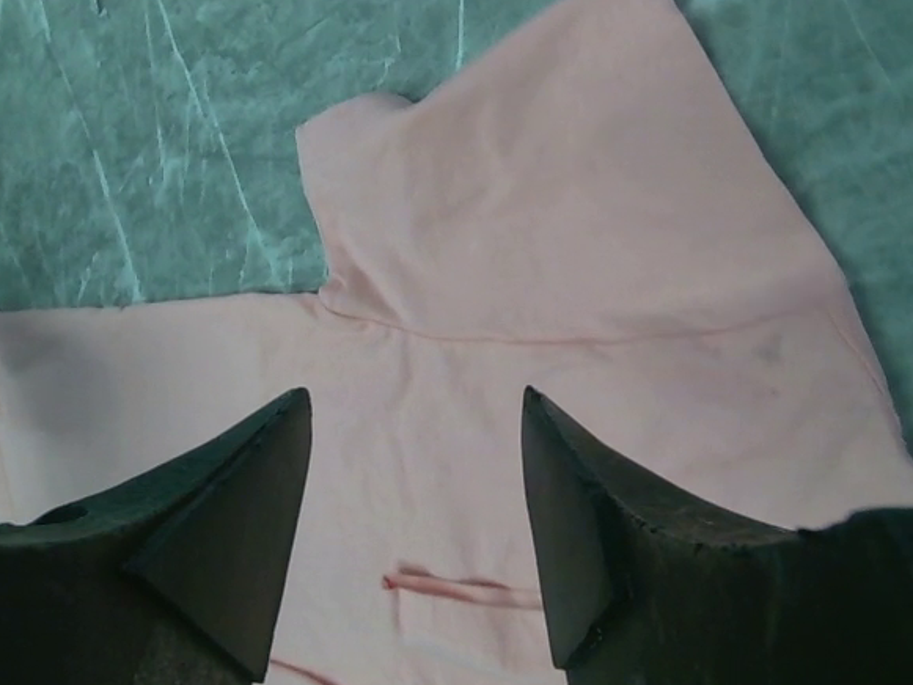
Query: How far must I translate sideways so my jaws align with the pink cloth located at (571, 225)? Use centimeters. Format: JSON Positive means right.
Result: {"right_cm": 6.0}
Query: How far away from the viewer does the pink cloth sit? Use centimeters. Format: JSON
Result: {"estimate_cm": 25.3}
